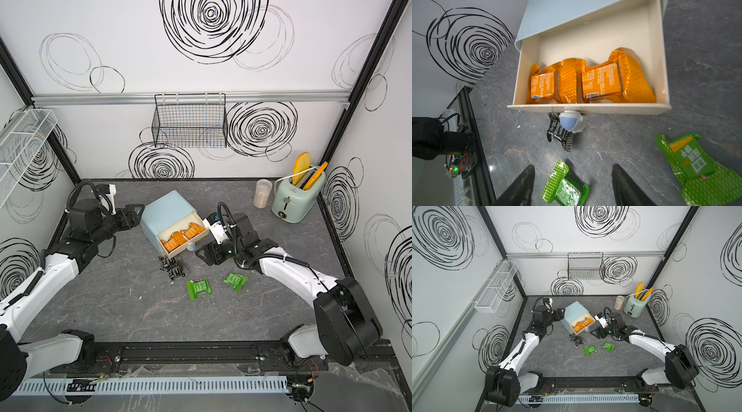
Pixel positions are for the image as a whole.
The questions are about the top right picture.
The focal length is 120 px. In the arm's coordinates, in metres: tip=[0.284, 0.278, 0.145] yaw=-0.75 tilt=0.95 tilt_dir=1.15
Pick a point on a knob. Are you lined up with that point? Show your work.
Knob: pixel (570, 121)
Going straight down, the gripper lands at: (605, 162)
Gap right in the picture ≈ -0.006 m
Gap up in the picture ≈ 0.038 m
Picture right, in the arm's axes = (cos(yaw), sin(yaw)) = (cos(-0.75), sin(-0.75)) = (0.732, -0.682)
Picture up, in the arm's axes = (-sin(yaw), cos(yaw)) = (0.682, 0.732)
Move = gap right · picture right + gap up · picture up = -0.006 · (0.732, -0.682) + 0.038 · (0.682, 0.732) = (0.022, 0.032) m
Goal = tip + move = (0.284, 0.278) + (0.022, 0.032) = (0.306, 0.310) m
Distance to move = √(0.022² + 0.032²) = 0.039 m
Lined up (within 0.02 m)? 0.039 ≥ 0.02, so no
